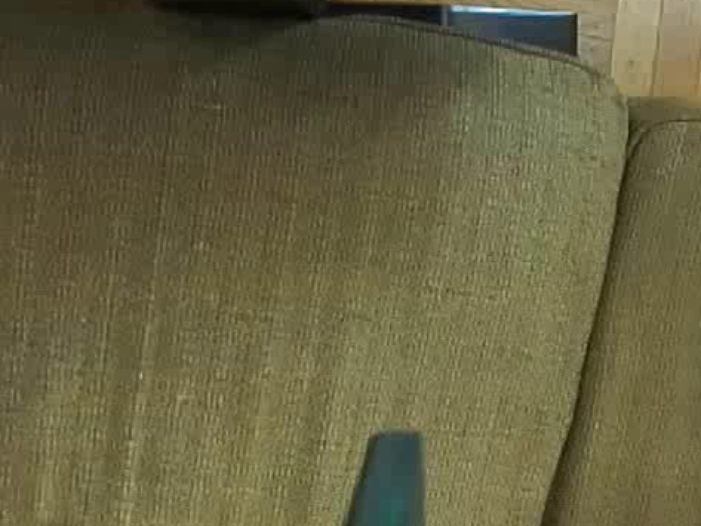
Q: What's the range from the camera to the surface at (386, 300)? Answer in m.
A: around 0.704 m
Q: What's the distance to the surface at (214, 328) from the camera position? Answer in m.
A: around 0.697 m
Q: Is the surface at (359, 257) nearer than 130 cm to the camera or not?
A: yes
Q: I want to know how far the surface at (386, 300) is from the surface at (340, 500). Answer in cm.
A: around 13.8 cm
